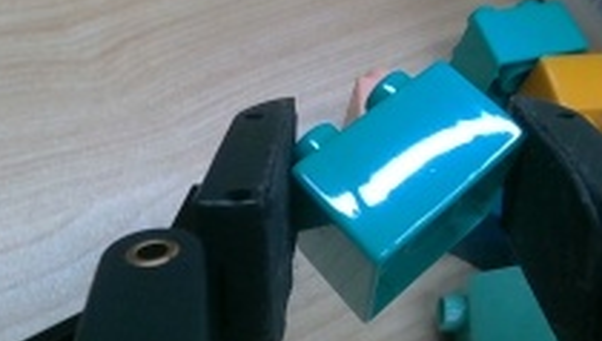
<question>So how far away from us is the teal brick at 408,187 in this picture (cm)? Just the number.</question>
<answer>8.8</answer>
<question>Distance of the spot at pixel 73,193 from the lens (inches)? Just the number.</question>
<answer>6.9</answer>
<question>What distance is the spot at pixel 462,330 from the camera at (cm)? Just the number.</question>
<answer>15.8</answer>
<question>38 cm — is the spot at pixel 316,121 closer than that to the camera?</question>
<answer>yes</answer>
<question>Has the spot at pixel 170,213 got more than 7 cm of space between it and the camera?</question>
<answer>yes</answer>
